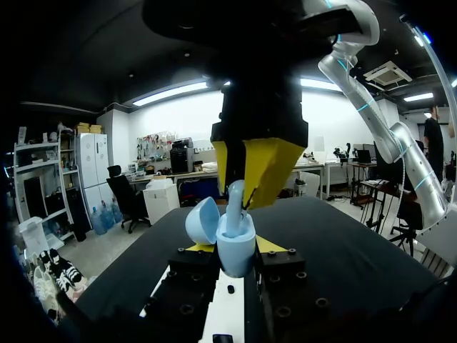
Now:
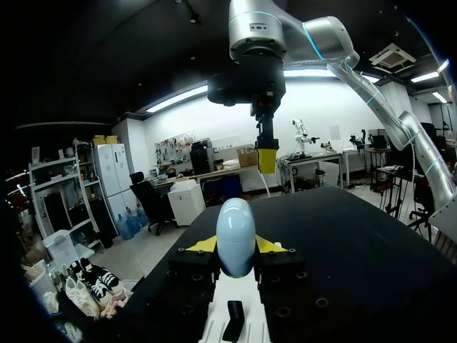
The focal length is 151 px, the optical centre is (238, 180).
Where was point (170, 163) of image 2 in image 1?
[149, 160]
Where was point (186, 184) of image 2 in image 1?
[162, 183]
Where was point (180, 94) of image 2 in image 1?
[168, 90]
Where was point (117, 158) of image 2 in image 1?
[98, 149]
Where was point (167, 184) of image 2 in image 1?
[144, 180]
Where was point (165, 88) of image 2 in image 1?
[154, 83]
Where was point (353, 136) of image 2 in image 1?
[337, 149]
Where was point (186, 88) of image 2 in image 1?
[176, 84]
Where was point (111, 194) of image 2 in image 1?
[88, 185]
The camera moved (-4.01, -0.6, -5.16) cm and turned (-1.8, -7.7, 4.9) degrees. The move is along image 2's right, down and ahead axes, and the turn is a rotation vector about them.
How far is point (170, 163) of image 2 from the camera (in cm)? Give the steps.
Same point in image 1: (149, 160)
Lens distortion: too large to triangulate
Depth by eye ≈ 330.0 cm
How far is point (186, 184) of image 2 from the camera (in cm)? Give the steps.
Same point in image 1: (162, 183)
Lens distortion: too large to triangulate
Depth by eye ≈ 222.9 cm
